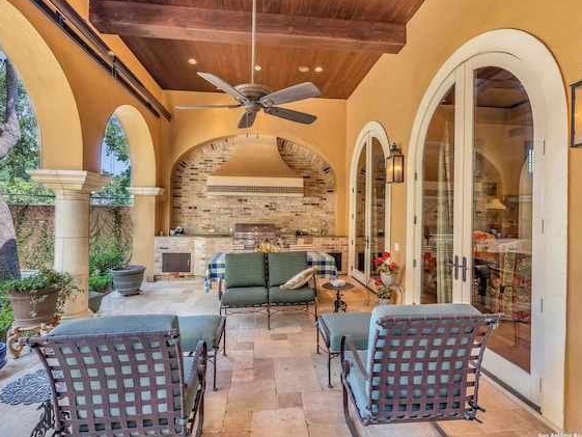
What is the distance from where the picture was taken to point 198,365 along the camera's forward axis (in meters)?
1.76

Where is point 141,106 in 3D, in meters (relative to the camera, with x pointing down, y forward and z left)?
(-2.07, 5.39, 2.75)

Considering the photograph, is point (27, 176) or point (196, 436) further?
point (27, 176)

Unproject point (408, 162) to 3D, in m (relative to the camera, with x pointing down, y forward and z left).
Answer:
(-0.77, 3.92, -1.60)

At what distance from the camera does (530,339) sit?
2.17 m

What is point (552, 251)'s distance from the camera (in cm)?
194

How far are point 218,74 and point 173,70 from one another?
0.83 metres

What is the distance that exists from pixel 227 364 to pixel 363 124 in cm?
496

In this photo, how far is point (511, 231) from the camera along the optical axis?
2431 millimetres

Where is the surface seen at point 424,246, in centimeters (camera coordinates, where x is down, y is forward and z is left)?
(35, 365, -170)

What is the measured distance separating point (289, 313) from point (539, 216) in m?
3.11

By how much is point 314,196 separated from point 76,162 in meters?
5.04

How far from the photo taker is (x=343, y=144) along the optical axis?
23.3 feet

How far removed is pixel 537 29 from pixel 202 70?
16.5 ft

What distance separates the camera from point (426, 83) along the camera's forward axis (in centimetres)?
352

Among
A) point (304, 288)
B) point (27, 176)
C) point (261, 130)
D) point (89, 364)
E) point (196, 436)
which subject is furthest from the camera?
point (261, 130)

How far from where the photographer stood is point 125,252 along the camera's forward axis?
20.5 ft

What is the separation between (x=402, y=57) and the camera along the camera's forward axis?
4.18 meters

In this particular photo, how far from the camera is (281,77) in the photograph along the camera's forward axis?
5.66 m

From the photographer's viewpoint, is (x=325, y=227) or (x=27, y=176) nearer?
(x=27, y=176)

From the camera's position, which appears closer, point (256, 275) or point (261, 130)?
point (256, 275)

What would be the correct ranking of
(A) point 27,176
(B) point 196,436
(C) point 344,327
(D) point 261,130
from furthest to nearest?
1. (D) point 261,130
2. (A) point 27,176
3. (C) point 344,327
4. (B) point 196,436

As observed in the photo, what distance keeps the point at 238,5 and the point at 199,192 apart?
4.29 metres
